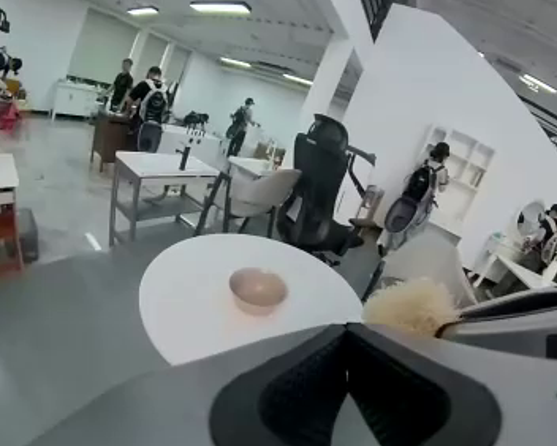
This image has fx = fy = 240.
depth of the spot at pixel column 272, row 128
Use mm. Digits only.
5384
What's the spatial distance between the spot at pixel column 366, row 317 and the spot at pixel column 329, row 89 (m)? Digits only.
3.119
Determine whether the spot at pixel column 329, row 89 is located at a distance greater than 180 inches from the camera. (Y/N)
N
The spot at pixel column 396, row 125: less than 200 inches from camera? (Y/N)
Y
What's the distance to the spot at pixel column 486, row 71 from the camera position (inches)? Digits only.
86.0
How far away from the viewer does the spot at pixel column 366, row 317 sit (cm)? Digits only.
13.2
